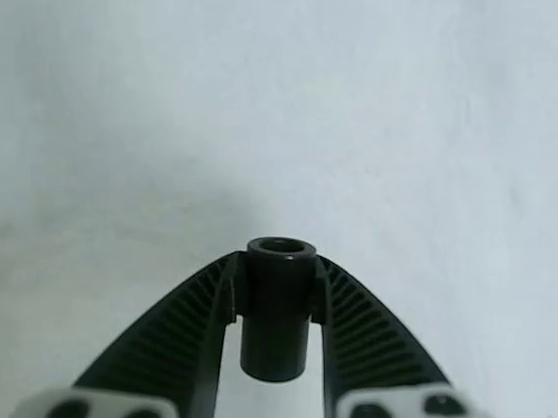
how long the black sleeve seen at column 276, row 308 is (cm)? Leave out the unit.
4.1

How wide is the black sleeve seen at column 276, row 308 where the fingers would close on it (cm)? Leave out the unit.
2.0

